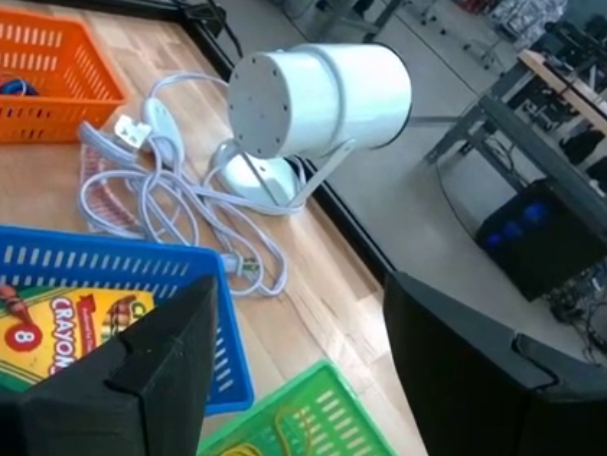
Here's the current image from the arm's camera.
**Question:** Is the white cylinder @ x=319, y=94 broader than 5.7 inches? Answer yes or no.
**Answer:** no

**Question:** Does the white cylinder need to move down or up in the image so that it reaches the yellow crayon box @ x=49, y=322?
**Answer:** down

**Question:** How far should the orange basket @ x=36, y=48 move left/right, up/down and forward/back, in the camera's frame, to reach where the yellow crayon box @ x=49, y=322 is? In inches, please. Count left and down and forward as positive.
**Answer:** [-3.3, 8.4, -6.1]

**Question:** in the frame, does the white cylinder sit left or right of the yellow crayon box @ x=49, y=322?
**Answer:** right

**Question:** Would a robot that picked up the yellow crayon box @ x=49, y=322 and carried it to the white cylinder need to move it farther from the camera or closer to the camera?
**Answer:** farther

